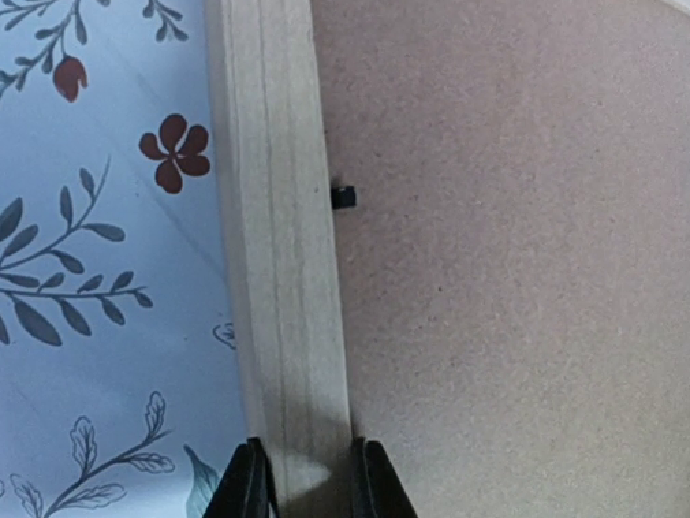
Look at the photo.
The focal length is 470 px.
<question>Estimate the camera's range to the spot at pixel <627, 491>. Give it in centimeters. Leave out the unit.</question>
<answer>17.8</answer>
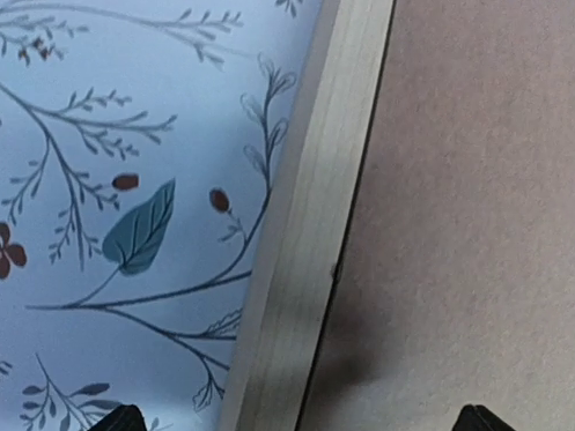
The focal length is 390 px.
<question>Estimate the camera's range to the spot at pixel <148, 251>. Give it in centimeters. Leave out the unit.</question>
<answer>11.9</answer>
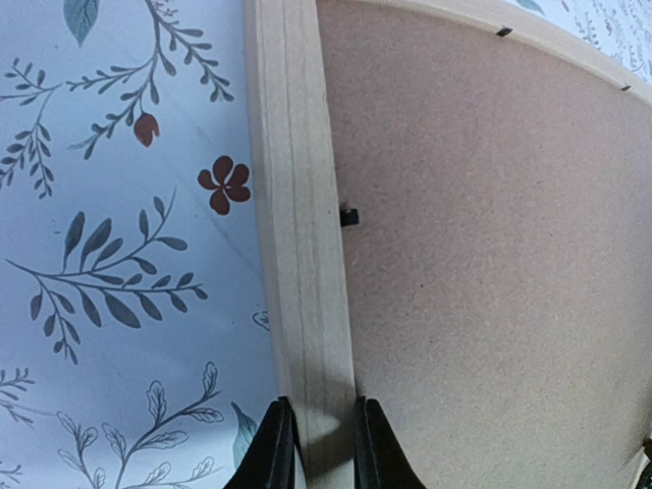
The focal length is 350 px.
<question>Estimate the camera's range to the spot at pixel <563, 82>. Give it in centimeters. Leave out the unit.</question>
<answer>13.8</answer>
